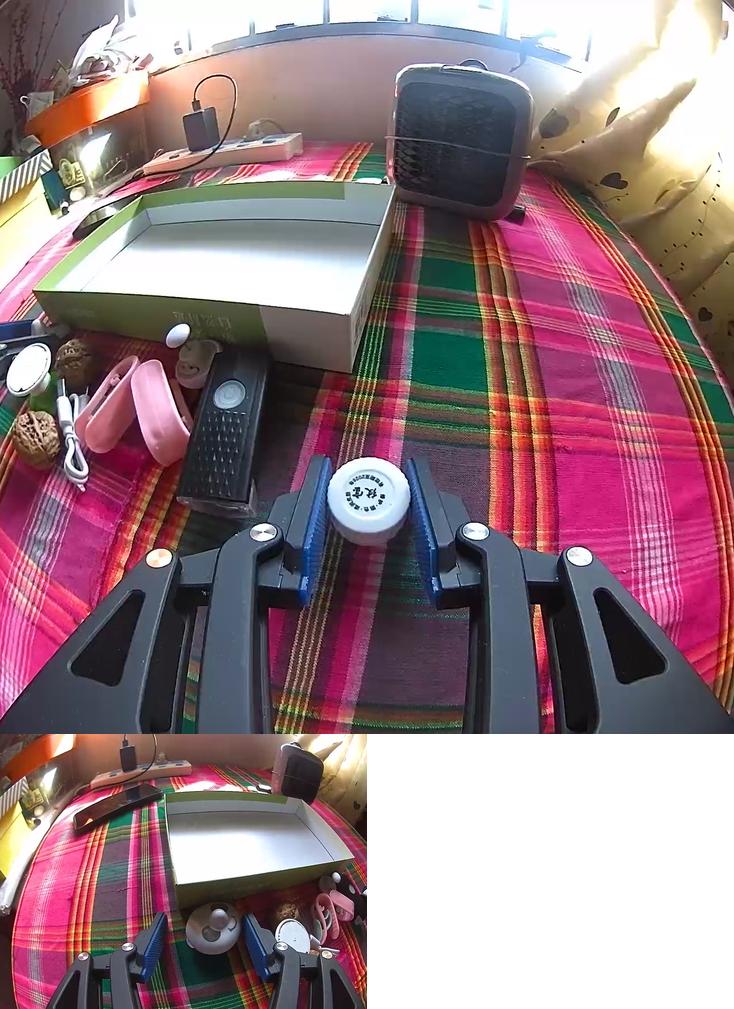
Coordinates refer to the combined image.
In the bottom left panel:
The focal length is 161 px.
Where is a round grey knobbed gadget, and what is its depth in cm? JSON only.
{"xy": [213, 931], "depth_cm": 10.6}
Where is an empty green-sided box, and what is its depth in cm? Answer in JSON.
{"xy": [246, 843], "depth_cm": 19.0}
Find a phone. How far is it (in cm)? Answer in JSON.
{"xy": [118, 805], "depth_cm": 21.4}
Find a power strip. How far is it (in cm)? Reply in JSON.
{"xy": [141, 774], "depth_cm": 30.1}
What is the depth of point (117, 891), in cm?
13.8
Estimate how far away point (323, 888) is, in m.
0.147
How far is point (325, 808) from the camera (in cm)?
34.1
